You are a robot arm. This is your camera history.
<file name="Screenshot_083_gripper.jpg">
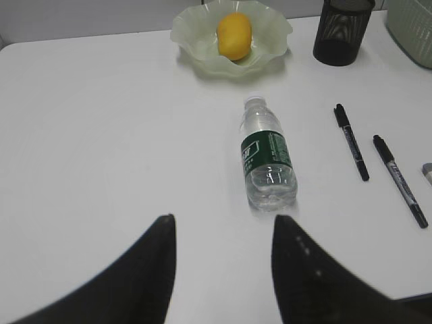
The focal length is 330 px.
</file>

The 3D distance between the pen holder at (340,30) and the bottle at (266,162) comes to 12.4 inches.
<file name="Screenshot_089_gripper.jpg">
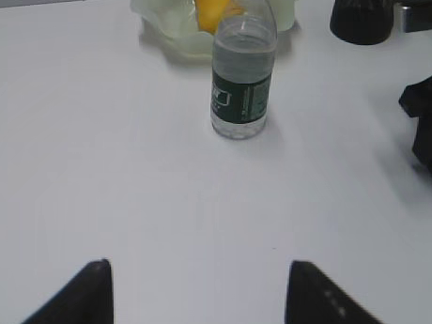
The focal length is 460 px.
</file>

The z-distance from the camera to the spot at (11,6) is 25.4 inches.
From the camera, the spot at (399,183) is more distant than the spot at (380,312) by 3.5 inches.
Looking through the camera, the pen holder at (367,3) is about 22.4 inches away.
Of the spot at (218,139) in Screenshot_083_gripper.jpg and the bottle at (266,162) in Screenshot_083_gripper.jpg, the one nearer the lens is the bottle at (266,162) in Screenshot_083_gripper.jpg.
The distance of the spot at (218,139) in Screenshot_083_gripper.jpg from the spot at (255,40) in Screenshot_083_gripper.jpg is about 10.4 inches.
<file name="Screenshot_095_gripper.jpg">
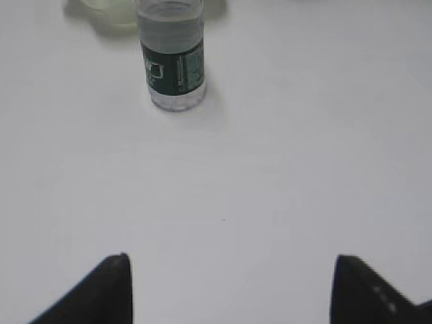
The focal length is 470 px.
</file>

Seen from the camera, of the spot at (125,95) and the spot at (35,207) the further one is the spot at (125,95).
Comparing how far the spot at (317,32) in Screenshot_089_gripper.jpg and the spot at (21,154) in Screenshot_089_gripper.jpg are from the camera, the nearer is the spot at (21,154) in Screenshot_089_gripper.jpg.
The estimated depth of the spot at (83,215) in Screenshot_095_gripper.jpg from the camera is 15.9 inches.
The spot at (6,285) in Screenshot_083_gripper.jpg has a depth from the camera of 13.7 inches.
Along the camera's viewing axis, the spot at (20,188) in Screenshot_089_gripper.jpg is 17.0 inches out.
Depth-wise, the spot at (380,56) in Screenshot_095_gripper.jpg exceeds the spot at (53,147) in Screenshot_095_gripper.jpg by 3.0 inches.
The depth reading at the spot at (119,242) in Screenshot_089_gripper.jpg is 15.6 inches.
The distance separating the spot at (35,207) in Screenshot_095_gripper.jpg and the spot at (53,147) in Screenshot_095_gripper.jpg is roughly 2.6 inches.
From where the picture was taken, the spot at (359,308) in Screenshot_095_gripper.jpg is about 3.8 inches away.
